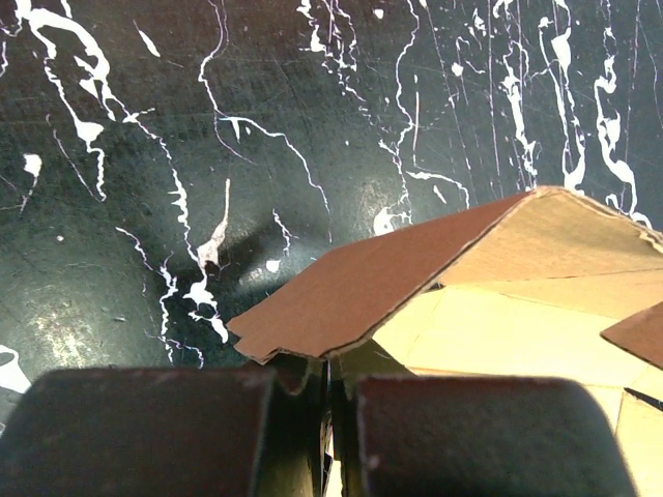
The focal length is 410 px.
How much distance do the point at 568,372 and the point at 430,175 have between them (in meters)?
0.15

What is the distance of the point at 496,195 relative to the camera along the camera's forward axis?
0.706ft

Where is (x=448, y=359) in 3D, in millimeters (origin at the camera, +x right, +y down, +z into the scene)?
(59, 55, 207)

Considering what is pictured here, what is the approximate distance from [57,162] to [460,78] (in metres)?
0.18

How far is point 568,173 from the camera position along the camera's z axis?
0.24 meters

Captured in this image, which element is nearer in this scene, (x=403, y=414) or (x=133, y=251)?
(x=403, y=414)

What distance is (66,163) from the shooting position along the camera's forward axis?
13.9 centimetres

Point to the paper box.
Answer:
(363, 285)

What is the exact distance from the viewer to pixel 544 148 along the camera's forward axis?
0.749 feet

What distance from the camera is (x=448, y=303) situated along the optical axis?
0.20 m

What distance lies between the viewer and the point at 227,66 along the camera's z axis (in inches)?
6.26

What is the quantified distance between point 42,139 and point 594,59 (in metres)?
0.29

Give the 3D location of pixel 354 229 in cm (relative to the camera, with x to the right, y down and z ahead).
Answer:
(1.0, -1.0, 18.3)

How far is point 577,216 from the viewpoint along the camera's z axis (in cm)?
9.1

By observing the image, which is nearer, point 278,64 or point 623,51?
point 278,64

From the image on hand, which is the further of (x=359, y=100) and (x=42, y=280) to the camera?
(x=359, y=100)

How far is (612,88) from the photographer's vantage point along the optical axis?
0.25 meters

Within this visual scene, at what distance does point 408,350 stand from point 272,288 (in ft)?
0.25
